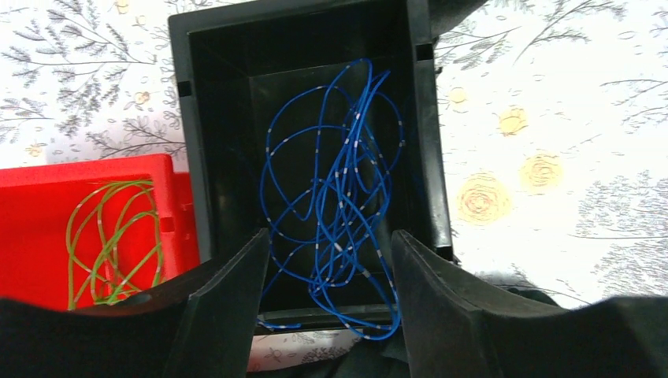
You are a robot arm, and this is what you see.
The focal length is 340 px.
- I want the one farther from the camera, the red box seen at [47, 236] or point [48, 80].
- point [48, 80]
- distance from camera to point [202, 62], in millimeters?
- ~165mm
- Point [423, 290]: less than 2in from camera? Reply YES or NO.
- NO
